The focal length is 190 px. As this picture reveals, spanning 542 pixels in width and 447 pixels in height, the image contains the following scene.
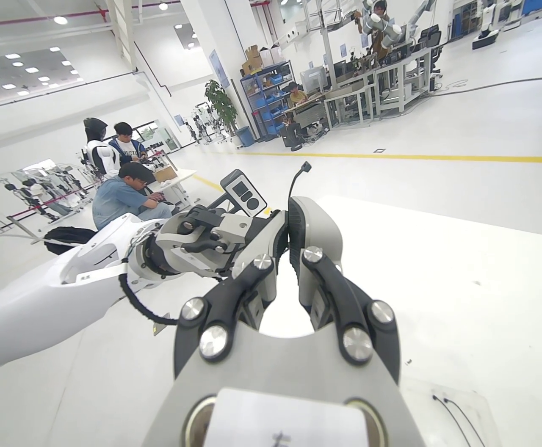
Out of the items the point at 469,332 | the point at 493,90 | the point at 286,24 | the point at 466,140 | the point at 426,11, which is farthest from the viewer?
the point at 286,24

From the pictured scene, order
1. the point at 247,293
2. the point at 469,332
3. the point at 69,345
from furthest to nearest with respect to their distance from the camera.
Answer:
the point at 69,345 > the point at 469,332 > the point at 247,293

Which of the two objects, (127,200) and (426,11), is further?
(426,11)

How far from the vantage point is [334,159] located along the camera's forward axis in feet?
9.38

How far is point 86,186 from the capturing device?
4.85 metres

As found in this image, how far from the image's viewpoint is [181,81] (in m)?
6.05

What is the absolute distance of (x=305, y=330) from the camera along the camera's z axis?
1.311 ft

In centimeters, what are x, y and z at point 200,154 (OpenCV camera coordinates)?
(-286.5, -178.9, 618.1)

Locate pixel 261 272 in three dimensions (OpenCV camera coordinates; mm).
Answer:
(-11, 27, 81)

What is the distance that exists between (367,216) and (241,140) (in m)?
5.33

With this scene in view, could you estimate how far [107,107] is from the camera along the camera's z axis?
5.38 m

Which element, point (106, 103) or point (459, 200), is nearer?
point (459, 200)

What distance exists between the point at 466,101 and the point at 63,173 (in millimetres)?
8646

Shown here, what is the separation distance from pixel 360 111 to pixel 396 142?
4.391ft

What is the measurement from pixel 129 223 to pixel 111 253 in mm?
42

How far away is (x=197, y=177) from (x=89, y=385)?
3931mm

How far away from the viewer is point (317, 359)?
0.06m

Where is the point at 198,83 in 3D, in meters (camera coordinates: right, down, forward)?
(-2.918, -4.138, 6.191)

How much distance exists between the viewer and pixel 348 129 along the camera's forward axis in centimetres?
377.9

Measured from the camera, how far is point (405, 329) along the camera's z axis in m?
0.34

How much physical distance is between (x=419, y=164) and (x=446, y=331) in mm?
2144

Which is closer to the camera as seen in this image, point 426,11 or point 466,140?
point 466,140

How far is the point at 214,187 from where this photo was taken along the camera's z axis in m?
3.59
